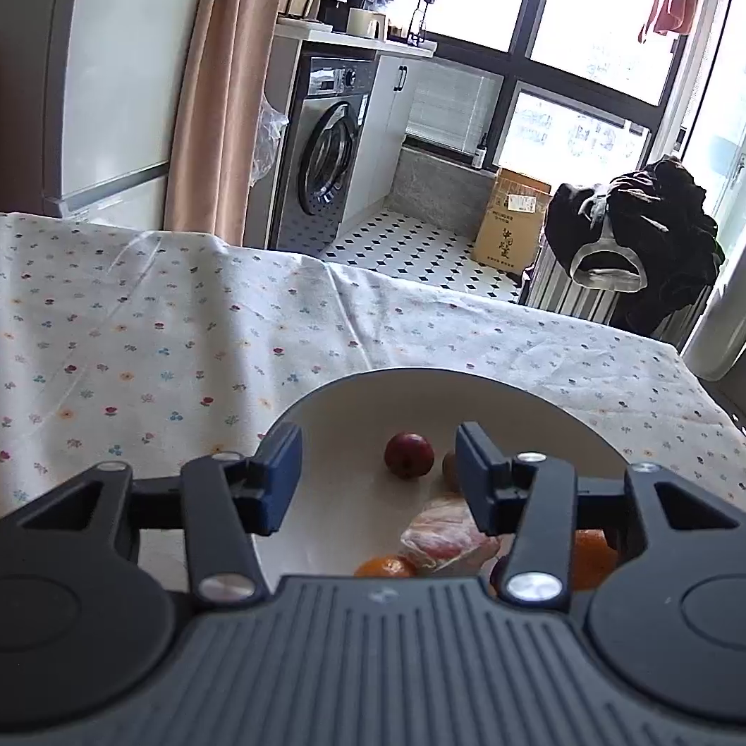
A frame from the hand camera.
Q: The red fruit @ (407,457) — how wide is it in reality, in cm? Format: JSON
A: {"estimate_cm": 2.7}
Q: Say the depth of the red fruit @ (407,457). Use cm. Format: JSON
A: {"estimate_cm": 26.3}
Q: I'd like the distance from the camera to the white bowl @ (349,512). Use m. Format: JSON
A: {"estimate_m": 0.237}
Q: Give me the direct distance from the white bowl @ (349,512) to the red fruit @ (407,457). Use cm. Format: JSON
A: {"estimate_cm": 4.4}
